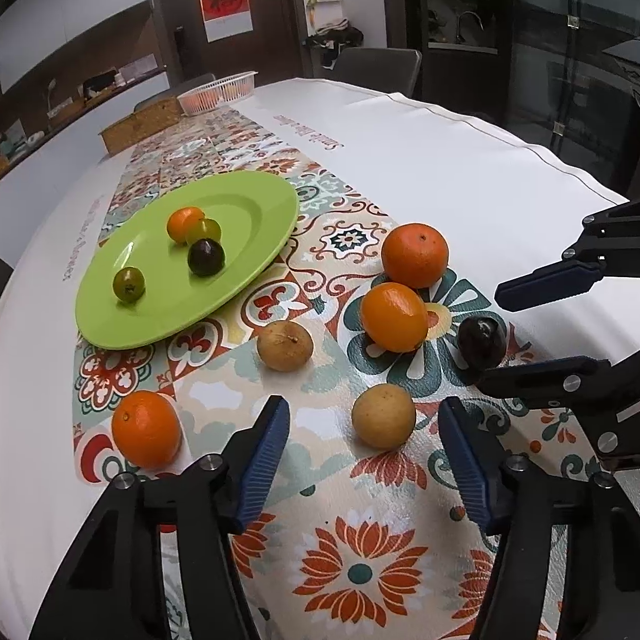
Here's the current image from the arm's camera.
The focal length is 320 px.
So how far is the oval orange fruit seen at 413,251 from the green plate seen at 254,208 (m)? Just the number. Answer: 0.160
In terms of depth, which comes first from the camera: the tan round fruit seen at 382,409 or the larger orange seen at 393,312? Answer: tan round fruit
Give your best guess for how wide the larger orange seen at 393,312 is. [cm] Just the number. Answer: 3.3
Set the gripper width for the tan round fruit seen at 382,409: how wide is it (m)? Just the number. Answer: 0.027
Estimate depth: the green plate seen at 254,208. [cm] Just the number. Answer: 25.4
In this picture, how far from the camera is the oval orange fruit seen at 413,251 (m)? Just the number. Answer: 0.173
